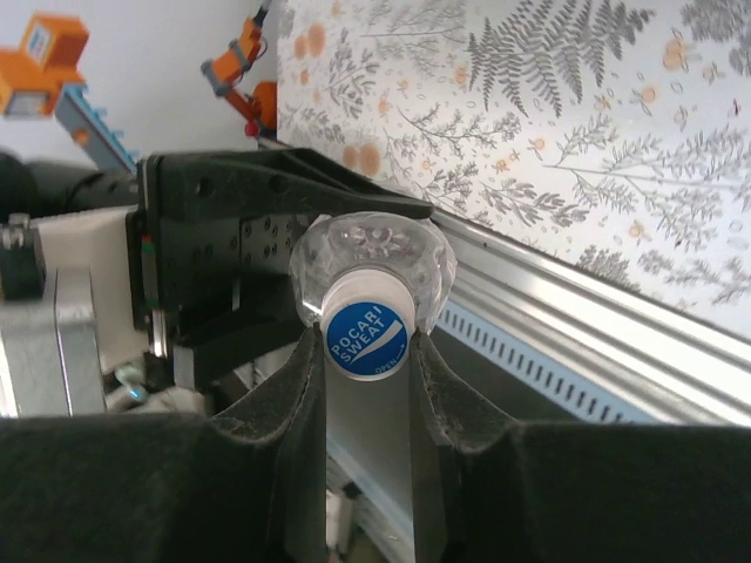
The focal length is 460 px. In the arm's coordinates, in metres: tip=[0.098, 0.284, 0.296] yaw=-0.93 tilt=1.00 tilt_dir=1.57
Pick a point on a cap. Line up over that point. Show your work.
Cap: pixel (369, 304)
Going straight down, the gripper lands at: (372, 338)
Error right in the image: about 0.003 m
Error up in the image: about 0.014 m
Image right, in the arm's axes = (cos(yaw), sin(yaw)) = (cos(-0.93), sin(-0.93)) = (0.598, -0.802)
Image up, in the arm's axes = (-sin(yaw), cos(yaw)) = (0.802, 0.598)
Move = error right * image right + error up * image up = 0.003 * (0.598, -0.802) + 0.014 * (0.802, 0.598) = (0.013, 0.006) m
New position = tip + move = (0.098, 0.284) + (0.013, 0.006) = (0.111, 0.290) m
Length of the move = sqrt(0.013^2 + 0.006^2) = 0.014 m
Already lined up (within 0.02 m)? 0.014 < 0.02, so yes
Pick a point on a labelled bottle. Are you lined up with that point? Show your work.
Labelled bottle: pixel (371, 275)
Going straight down, the gripper lands at: (372, 338)
Error right in the image: about -0.007 m
Error up in the image: about 0.019 m
Image right, in the arm's axes = (cos(yaw), sin(yaw)) = (cos(-0.93), sin(-0.93)) = (0.598, -0.802)
Image up, in the arm's axes = (-sin(yaw), cos(yaw)) = (0.802, 0.598)
Move = error right * image right + error up * image up = -0.007 * (0.598, -0.802) + 0.019 * (0.802, 0.598) = (0.011, 0.017) m
New position = tip + move = (0.098, 0.284) + (0.011, 0.017) = (0.109, 0.301) m
Length of the move = sqrt(0.011^2 + 0.017^2) = 0.02025 m
Lined up (within 0.02 m)? 0.02025 >= 0.02, so no
